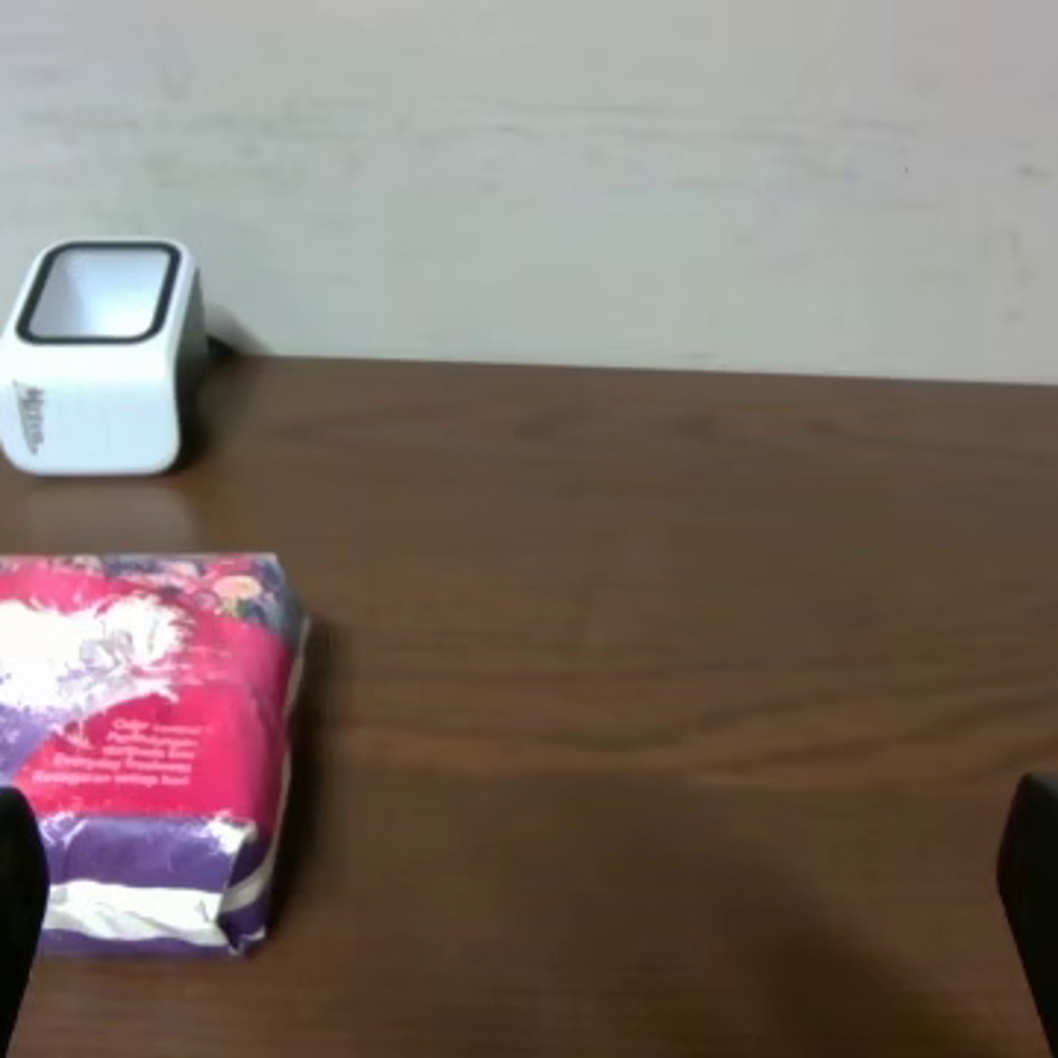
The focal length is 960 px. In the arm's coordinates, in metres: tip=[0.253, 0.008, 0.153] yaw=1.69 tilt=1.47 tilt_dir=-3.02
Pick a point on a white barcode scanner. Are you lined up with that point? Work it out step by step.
White barcode scanner: pixel (98, 351)
Spot straight below the gripper: below the image
Error right in the image ~ -0.195 m
Error up in the image ~ 0.366 m
Image right, in the arm's axes = (cos(yaw), sin(yaw)) = (cos(1.69), sin(1.69)) = (-0.119, 0.993)
Image up, in the arm's axes = (-sin(yaw), cos(yaw)) = (-0.993, -0.119)
Move = error right * image right + error up * image up = -0.195 * (-0.119, 0.993) + 0.366 * (-0.993, -0.119) = (-0.340, -0.237) m
Goal = tip + move = (0.253, 0.008) + (-0.340, -0.237) = (-0.087, -0.229) m
Distance to move = sqrt((-0.340)**2 + (-0.237)**2) = 0.414 m
Lined up (within 0.02 m)? 0.414 >= 0.02, so no
